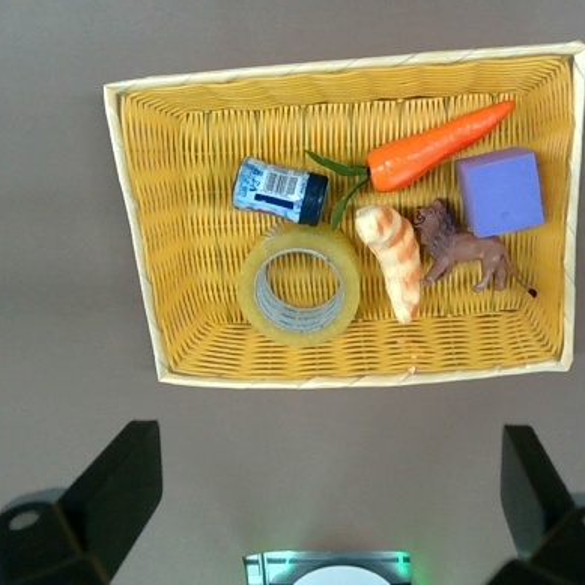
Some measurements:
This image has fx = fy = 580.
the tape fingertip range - 0.416 m
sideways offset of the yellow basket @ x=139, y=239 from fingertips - 0.191 m to the left
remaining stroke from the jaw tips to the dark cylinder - 0.349 m
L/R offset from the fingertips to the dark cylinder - 0.068 m to the left
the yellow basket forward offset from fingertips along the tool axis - 0.345 m
